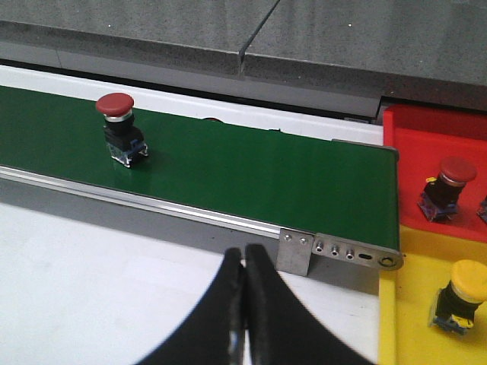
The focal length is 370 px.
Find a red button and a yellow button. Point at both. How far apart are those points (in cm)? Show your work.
Red button: at (116, 104), depth ≈ 38.9 cm
Yellow button: at (469, 273), depth ≈ 31.3 cm
Difference in the image plane ≈ 35.4 cm
Depth difference = 38.9 - 31.3 = 7.6 cm
Distance = √(difference in the image plane² + depth difference²) = √(35.4² + 7.6²) = 36.2 cm
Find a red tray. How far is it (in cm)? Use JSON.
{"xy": [427, 134], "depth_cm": 57.7}
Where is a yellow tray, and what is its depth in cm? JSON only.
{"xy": [408, 342], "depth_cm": 34.5}
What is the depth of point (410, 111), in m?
0.571
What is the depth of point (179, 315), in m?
0.370
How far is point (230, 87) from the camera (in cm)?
64.6
